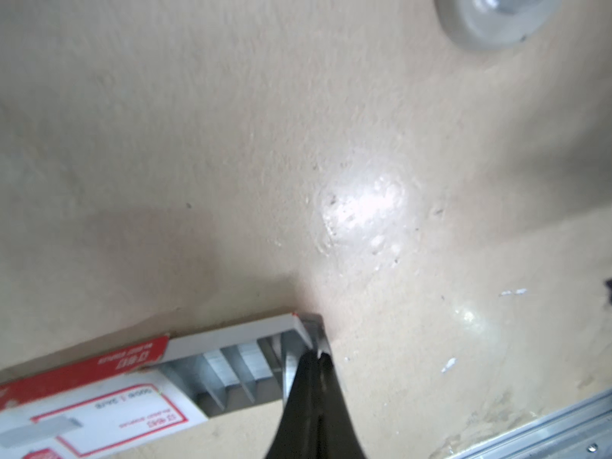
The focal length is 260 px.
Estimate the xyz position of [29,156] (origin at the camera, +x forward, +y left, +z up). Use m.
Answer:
(0.068, 0.071, 0.018)

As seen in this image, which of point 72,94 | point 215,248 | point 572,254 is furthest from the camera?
point 572,254

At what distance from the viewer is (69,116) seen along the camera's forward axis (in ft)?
0.21

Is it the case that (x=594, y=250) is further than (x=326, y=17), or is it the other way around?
(x=594, y=250)

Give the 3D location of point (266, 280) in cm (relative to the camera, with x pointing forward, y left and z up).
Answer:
(9.7, 1.5, -1.8)

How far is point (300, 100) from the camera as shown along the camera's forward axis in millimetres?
72

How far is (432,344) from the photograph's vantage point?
0.13 meters

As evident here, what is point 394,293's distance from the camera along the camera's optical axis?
11.1 centimetres

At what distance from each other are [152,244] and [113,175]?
2.2 cm

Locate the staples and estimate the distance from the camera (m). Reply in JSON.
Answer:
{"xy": [236, 370], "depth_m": 0.095}

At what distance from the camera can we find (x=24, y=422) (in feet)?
0.29

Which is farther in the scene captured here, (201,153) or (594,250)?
(594,250)

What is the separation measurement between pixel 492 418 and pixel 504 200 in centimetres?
16.4

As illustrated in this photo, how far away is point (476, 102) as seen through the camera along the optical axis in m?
0.08

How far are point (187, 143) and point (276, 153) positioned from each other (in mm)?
25

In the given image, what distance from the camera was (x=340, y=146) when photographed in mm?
79

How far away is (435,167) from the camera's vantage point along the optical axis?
0.288ft

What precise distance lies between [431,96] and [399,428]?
0.581 ft
